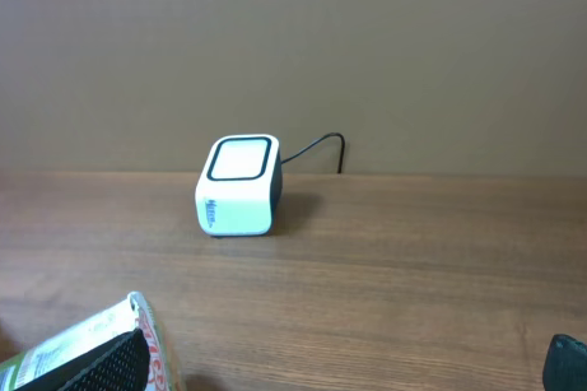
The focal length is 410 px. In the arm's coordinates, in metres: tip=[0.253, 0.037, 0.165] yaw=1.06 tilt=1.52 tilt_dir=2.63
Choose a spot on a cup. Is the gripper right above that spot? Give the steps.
Cup: at (70, 344)
Going straight down, the gripper lands: below the picture
Gap right in the picture ≈ -0.164 m
Gap up in the picture ≈ 0.103 m
Picture right, in the arm's axes = (cos(yaw), sin(yaw)) = (cos(1.06), sin(1.06)) = (0.489, 0.872)
Picture up, in the arm's axes = (-sin(yaw), cos(yaw)) = (-0.872, 0.489)
Move = gap right * picture right + gap up * picture up = -0.164 * (0.489, 0.872) + 0.103 * (-0.872, 0.489) = (-0.170, -0.093) m
Target = tip + move = (0.253, 0.037) + (-0.170, -0.093) = (0.083, -0.056) m
Length of the move = sqrt((-0.170)^2 + (-0.093)^2) = 0.194 m
Lined up (within 0.02 m)? 0.194 >= 0.02, so no
